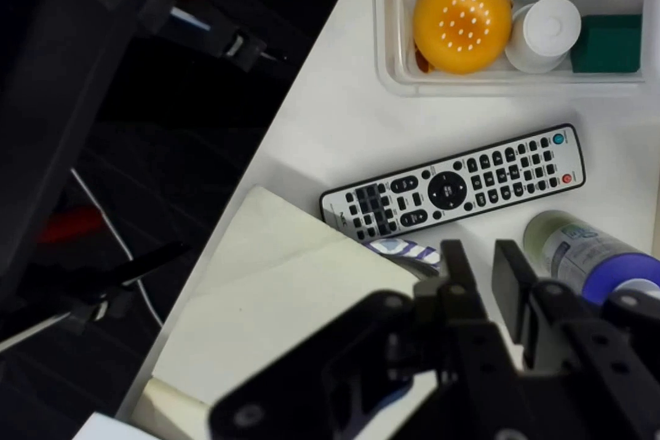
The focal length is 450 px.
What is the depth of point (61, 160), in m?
0.228
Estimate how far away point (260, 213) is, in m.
0.347
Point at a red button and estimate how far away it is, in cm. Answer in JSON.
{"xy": [567, 178], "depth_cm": 36.0}
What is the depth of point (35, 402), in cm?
116.5
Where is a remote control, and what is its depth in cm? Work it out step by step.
Pixel: (448, 186)
Edge pixels: (328, 224), (581, 152)
Apparent size = √((581 - 328)² + (224 - 152)²) = 263 px
Actual size ≈ 20.9 cm
Distance = focal length · actual size / apparent size = 450 · 20.9 / 263 = 35.8 cm
